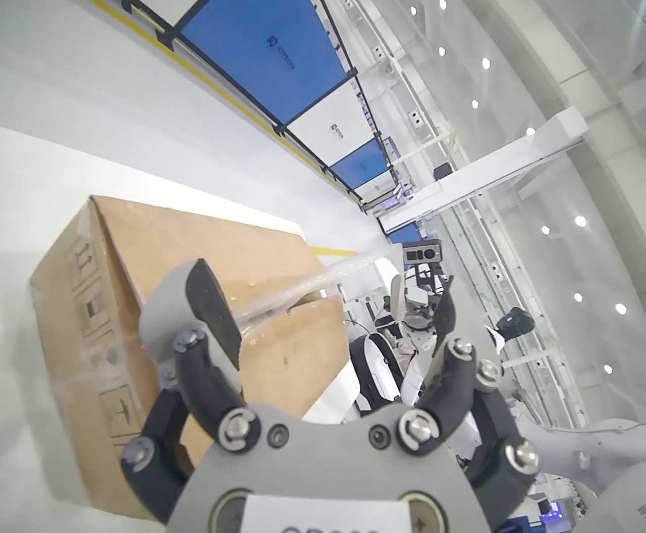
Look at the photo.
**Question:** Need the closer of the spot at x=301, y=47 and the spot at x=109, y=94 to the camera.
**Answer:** The spot at x=109, y=94, it seems.

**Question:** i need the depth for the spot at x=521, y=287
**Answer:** I'd estimate 5.65 m.

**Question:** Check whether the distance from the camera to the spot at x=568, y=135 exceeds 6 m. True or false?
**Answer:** false

